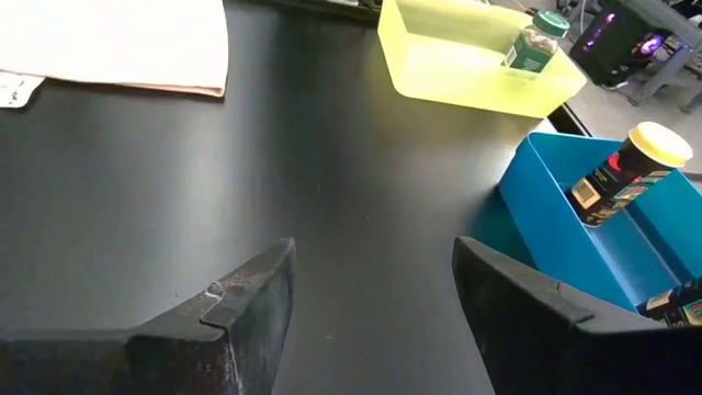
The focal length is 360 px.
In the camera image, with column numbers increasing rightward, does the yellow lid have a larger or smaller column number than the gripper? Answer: Larger.
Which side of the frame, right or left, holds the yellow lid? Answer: Right.
